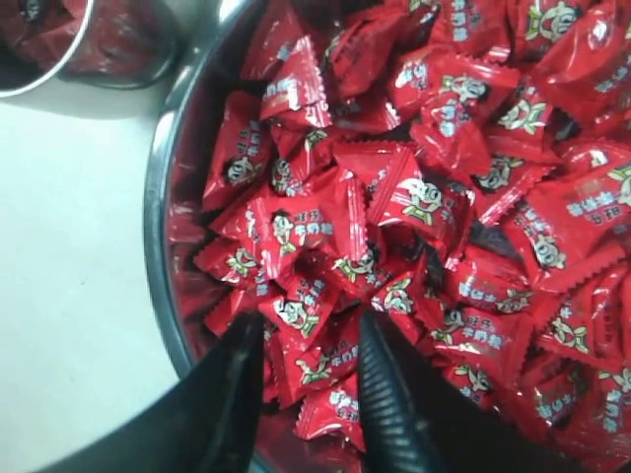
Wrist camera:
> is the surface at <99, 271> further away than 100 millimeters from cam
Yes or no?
Yes.
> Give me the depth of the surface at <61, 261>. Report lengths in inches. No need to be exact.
About 9 inches.
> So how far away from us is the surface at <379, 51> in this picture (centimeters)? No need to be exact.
About 16 centimeters.
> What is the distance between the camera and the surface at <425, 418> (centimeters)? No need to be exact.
About 7 centimeters.
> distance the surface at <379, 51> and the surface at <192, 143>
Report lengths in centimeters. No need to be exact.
About 7 centimeters.
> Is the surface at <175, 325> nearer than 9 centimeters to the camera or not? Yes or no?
No.
